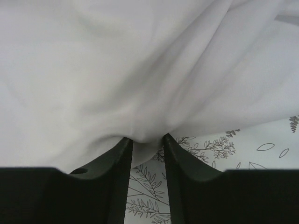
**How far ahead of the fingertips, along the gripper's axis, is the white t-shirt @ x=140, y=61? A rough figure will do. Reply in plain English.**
Looking down the gripper's axis, the fingertips are behind the white t-shirt @ x=140, y=61 by 3 centimetres.

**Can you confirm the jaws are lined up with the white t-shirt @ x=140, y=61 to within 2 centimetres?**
nope

